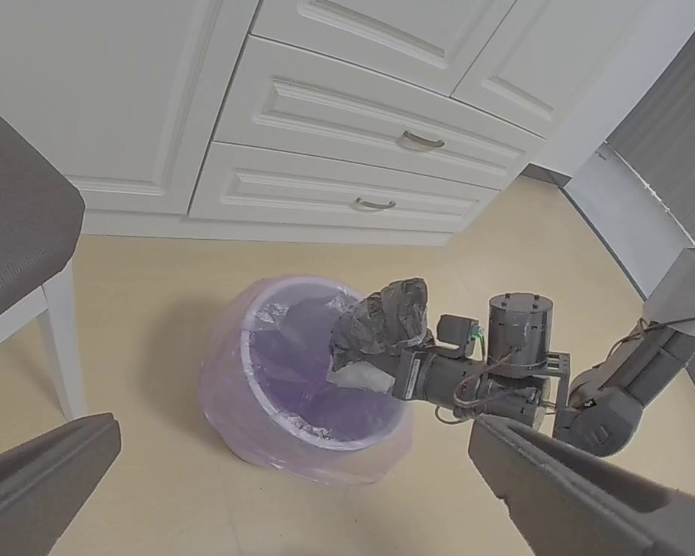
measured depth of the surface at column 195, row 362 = 61.9 cm
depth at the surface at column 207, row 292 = 70.6 cm
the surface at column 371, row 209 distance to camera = 88.0 cm
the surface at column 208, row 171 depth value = 61.2 cm
